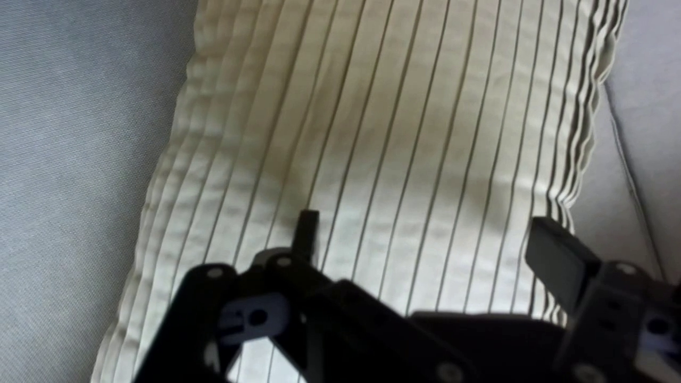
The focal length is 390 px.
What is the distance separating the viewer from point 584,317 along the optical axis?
88mm

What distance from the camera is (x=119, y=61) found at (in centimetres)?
29.5

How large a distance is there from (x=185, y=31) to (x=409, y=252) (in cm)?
25.0

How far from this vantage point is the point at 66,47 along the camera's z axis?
11.43 inches

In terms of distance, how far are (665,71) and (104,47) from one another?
0.50 metres

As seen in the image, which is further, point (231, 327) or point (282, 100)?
point (282, 100)

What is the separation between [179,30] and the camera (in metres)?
0.30

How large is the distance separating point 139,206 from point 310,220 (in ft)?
0.68

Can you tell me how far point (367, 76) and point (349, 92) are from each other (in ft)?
0.04

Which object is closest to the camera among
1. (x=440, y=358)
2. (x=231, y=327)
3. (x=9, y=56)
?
(x=440, y=358)

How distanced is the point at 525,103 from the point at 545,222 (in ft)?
0.24

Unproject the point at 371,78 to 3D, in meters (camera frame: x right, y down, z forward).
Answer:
(0.013, -0.054, 0.183)

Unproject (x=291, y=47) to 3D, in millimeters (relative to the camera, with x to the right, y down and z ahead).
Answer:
(-25, -70, 189)

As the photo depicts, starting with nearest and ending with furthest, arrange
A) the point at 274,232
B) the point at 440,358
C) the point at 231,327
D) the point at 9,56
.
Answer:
1. the point at 440,358
2. the point at 231,327
3. the point at 274,232
4. the point at 9,56

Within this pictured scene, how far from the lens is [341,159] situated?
0.18 m

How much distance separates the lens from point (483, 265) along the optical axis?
0.18 m

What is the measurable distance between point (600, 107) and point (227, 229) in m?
0.36

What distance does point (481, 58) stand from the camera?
0.19 metres

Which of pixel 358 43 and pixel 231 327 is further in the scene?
pixel 358 43

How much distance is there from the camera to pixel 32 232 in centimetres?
28.6

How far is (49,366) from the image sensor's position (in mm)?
287

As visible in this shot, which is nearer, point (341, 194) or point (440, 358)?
point (440, 358)

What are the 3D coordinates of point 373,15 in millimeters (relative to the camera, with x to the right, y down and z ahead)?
(14, -85, 187)
